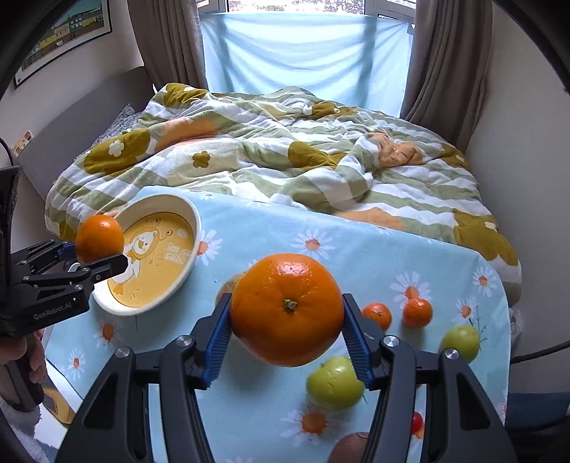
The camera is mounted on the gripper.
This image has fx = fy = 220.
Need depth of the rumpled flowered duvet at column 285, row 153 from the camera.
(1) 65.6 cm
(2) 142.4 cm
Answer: (1)
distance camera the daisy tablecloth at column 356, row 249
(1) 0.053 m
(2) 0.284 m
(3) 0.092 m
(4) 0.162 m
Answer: (2)
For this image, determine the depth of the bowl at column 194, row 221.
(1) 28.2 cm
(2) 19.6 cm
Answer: (1)
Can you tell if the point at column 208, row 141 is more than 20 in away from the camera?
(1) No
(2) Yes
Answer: (2)
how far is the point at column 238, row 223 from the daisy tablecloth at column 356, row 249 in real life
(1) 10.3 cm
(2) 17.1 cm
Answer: (2)
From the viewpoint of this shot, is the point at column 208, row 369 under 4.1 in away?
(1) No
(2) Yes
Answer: (2)
